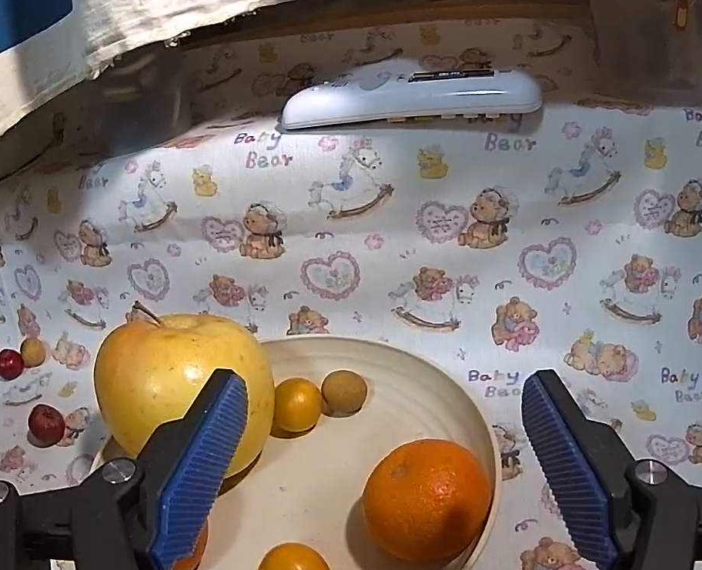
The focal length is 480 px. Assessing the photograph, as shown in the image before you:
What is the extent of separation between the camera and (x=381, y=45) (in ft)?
1.09

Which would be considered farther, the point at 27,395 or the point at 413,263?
the point at 27,395

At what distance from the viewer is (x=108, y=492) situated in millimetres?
69

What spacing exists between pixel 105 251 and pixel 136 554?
28.9cm

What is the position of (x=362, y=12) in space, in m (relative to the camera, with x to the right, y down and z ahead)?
(0.006, -0.221, 0.340)

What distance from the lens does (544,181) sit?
0.24 metres

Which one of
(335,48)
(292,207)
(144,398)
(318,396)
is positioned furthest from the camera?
(335,48)

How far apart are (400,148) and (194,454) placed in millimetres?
197

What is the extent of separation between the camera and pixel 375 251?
0.28 metres

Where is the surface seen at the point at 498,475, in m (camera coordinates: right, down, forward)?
(0.058, 0.079, 0.175)

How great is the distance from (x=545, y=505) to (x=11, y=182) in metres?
0.43

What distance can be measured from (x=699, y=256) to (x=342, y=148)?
0.23 meters

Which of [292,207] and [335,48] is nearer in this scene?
[292,207]

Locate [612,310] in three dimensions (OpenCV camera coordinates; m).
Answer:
(0.162, 0.018, 0.263)

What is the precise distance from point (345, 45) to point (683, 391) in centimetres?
35.3

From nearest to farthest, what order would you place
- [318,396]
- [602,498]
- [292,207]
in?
[602,498]
[318,396]
[292,207]

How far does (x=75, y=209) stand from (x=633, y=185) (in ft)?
1.19

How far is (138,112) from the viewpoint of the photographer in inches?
11.19

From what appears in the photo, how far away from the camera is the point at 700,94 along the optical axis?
0.693 ft

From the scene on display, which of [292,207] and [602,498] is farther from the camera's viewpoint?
[292,207]

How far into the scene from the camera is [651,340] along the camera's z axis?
256 mm

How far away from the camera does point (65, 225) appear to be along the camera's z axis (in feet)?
0.97

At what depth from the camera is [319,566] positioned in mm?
154
